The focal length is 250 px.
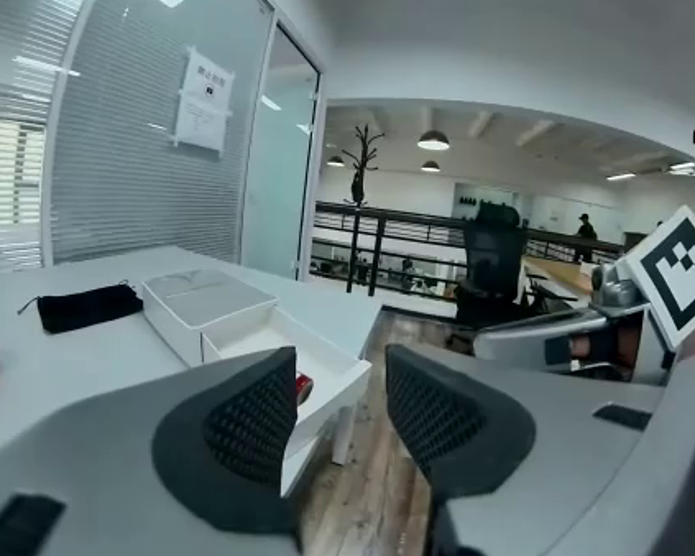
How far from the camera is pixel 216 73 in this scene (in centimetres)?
88.0

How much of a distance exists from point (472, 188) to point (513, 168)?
0.75 m

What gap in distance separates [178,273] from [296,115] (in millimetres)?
1852

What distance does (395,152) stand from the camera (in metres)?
3.73

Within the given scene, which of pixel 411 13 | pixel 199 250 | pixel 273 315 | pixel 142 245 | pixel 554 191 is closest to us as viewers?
pixel 273 315

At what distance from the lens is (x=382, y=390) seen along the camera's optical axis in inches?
55.98

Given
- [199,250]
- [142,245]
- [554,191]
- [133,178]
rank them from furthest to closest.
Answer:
[554,191] > [199,250] > [142,245] > [133,178]

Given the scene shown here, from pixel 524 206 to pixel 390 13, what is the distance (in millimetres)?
3352

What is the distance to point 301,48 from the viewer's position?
1.46m

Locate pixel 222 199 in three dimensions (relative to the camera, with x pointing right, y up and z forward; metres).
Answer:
(-0.706, 0.421, 1.247)

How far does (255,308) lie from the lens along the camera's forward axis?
44.1 centimetres

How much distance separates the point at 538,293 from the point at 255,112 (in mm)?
2191

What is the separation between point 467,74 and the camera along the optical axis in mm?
1669

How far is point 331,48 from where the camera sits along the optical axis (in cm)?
182.2

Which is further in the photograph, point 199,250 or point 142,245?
point 199,250

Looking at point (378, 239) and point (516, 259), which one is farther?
point (378, 239)

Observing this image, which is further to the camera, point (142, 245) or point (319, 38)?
point (319, 38)

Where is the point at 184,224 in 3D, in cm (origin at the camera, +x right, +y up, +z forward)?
(-79.5, 23.6, 105.3)

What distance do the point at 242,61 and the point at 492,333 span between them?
165.5 centimetres

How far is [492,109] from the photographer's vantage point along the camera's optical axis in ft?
5.80

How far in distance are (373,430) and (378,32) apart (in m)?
3.25

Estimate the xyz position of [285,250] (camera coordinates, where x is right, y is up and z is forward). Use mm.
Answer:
(-562, 236, 2181)

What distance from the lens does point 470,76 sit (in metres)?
1.67
